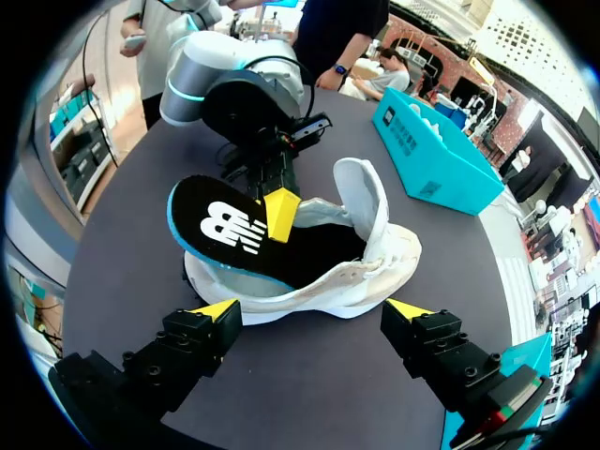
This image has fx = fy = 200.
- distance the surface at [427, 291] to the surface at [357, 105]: 68.3 cm.
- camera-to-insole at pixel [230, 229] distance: 11.5 cm.
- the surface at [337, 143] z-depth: 42.8 cm.
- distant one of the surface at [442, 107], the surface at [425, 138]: The surface at [442, 107].
